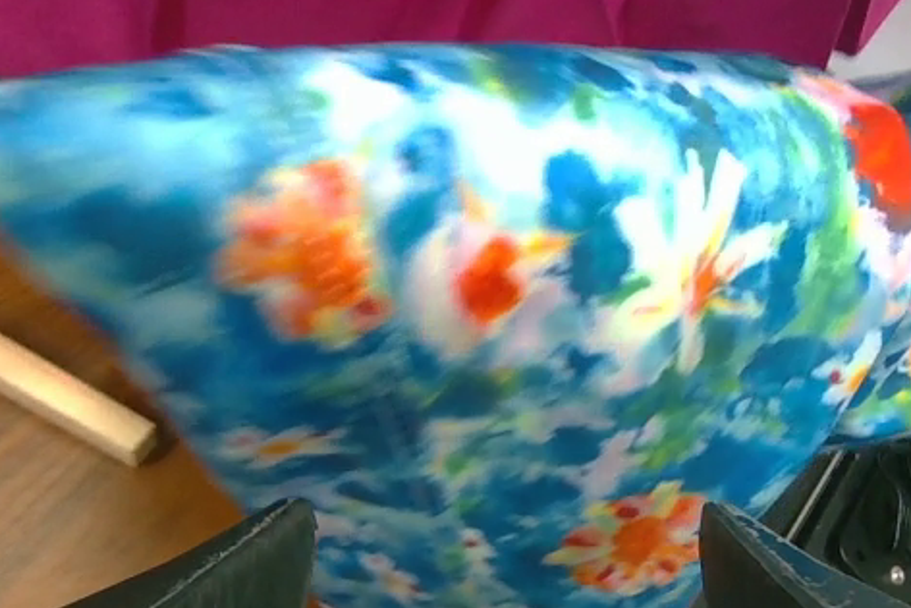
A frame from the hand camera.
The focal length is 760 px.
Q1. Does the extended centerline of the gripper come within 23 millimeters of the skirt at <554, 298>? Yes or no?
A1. no

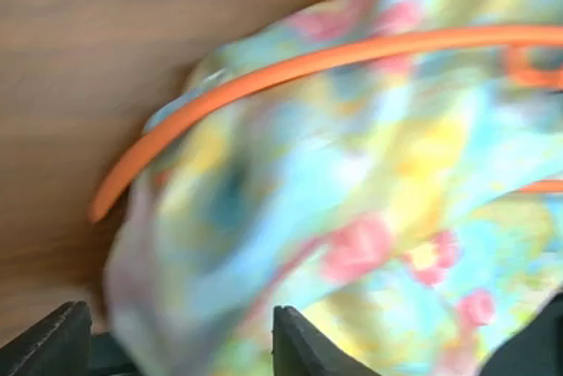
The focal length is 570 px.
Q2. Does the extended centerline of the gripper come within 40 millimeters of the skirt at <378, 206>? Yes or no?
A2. no

